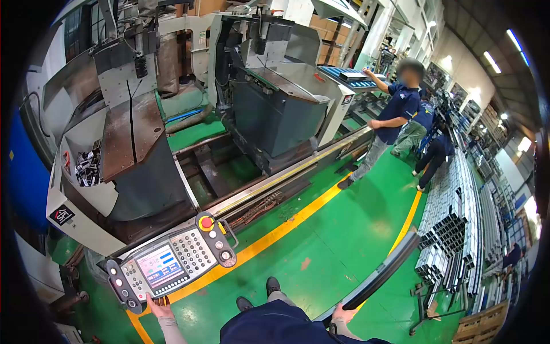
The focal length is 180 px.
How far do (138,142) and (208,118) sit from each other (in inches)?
92.43

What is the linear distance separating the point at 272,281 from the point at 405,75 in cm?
234.6

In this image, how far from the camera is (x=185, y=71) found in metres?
2.284

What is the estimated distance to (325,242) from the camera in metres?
1.683

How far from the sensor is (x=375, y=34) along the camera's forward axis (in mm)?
4939

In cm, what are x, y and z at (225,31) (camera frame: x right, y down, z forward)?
(-48.8, -128.2, 115.5)

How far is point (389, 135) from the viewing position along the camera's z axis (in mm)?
1589

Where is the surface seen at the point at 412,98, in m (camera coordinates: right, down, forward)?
(1.306, -0.733, 1.254)

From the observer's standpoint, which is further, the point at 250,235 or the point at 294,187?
the point at 294,187

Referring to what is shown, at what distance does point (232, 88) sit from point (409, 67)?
67.67 inches

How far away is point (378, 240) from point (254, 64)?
2287 mm

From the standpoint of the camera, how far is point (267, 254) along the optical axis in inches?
57.66

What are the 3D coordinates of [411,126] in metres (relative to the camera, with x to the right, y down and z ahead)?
(2.826, -1.016, 2.913)

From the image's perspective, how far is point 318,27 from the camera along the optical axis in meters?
3.626

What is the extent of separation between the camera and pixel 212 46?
1267 millimetres

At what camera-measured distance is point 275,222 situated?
171.5 cm

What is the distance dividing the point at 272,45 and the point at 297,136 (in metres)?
0.700

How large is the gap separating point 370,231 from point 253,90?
6.671 feet

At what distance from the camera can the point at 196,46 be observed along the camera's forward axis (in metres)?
1.750
